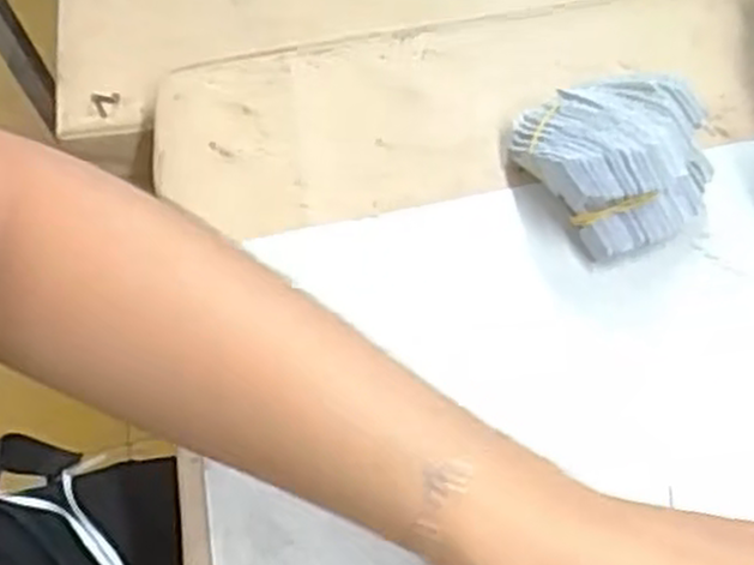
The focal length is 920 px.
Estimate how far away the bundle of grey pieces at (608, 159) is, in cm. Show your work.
Opposite edges: (508, 162), (709, 162)
Actual span ≈ 9.2 cm
Apparent span = 709 − 508 = 201 px
Distance = focal length × actual span / apparent span = 920 × 9.2 / 201 = 42.1 cm
